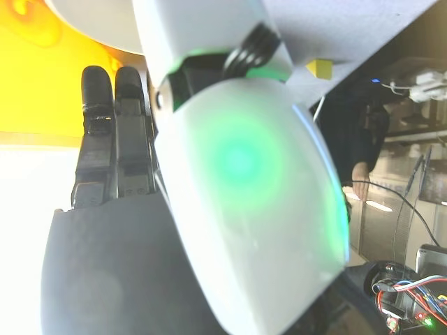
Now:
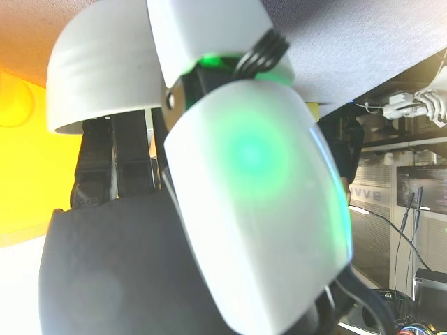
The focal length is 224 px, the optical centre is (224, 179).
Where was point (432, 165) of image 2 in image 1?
out of view
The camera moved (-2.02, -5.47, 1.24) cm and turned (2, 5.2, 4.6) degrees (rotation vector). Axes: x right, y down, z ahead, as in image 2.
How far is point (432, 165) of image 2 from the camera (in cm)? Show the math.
In image 1: out of view, so can't triangulate
Depth: about 77.4 cm
